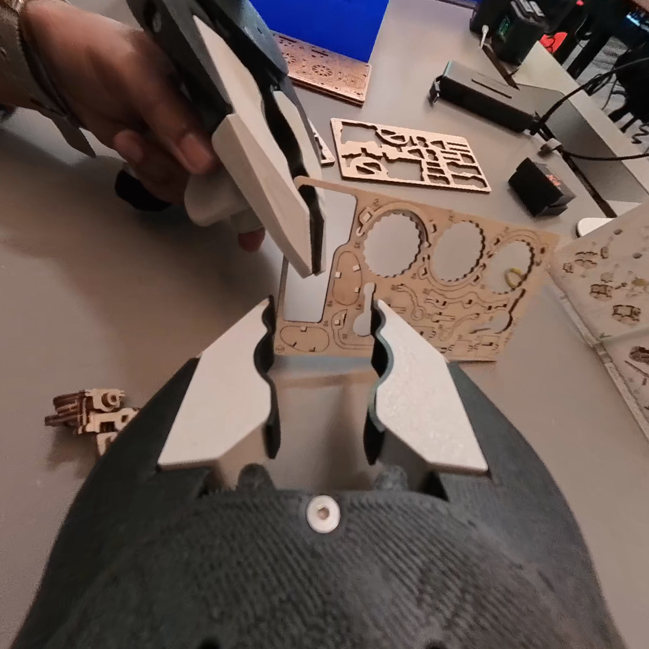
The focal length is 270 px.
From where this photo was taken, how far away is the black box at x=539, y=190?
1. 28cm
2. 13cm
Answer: 1
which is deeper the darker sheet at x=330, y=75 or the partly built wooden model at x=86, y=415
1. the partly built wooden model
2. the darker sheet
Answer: 2
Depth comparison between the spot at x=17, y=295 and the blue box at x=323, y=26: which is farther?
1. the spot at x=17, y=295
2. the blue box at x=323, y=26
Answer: 2
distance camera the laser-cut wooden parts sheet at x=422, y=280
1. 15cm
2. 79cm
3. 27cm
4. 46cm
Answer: 1
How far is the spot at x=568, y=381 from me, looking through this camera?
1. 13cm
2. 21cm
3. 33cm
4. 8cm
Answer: 2
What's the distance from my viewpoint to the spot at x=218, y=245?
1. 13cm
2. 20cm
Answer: 2
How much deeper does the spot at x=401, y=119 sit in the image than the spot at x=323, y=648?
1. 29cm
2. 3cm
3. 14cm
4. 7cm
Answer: 1
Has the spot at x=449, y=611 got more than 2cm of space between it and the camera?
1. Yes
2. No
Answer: 1
